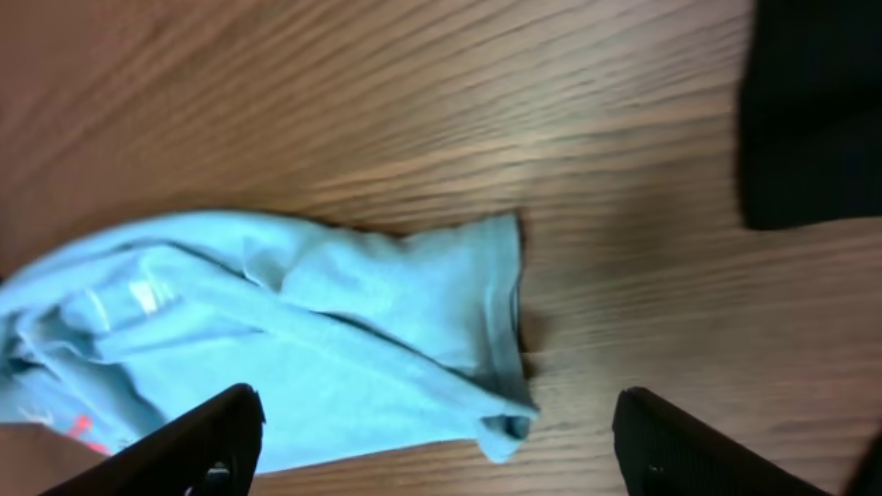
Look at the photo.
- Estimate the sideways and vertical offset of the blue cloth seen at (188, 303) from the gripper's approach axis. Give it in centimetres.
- The in-plane displacement from the gripper axis to the blue cloth seen at (188, 303) amounts to 17.2 cm to the left and 9.1 cm down.
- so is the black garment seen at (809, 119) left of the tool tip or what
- No.
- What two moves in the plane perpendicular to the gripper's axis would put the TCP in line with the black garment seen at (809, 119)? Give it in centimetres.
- It's 14.8 cm to the right and 4.4 cm up.
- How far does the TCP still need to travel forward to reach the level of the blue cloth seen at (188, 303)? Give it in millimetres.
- It's 188 mm.
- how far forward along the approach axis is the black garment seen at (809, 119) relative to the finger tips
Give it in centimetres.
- About 11.1 cm.
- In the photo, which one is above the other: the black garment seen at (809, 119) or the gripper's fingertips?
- In the photo, the black garment seen at (809, 119) is above the gripper's fingertips.
